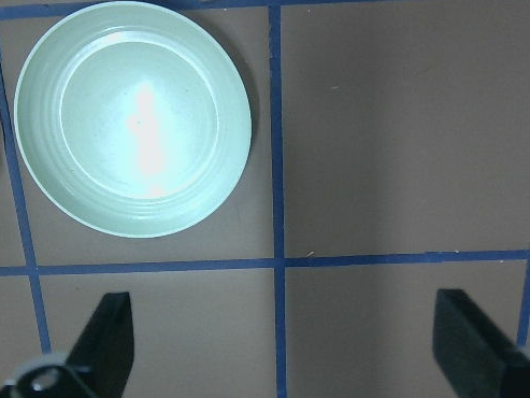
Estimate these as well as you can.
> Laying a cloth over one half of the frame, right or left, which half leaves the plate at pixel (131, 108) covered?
left
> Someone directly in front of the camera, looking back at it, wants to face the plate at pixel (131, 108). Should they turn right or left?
right
